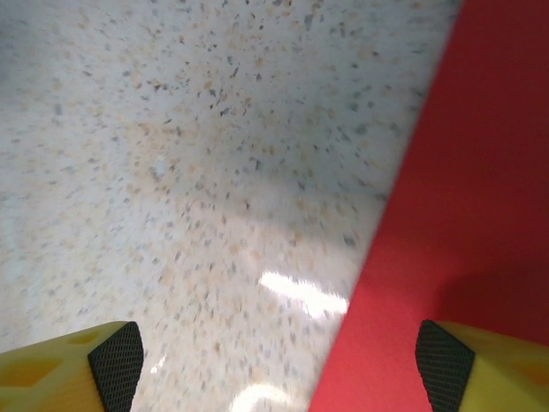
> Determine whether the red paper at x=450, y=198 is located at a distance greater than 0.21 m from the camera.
Nope
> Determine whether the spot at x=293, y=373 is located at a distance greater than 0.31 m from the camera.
Nope
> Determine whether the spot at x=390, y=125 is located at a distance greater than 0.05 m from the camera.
Yep
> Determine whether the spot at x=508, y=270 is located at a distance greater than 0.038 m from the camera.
Yep
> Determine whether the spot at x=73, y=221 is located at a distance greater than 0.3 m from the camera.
Nope
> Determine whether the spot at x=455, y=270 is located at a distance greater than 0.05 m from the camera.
Yep
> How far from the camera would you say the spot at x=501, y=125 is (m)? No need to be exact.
The spot at x=501, y=125 sits about 0.09 m away.
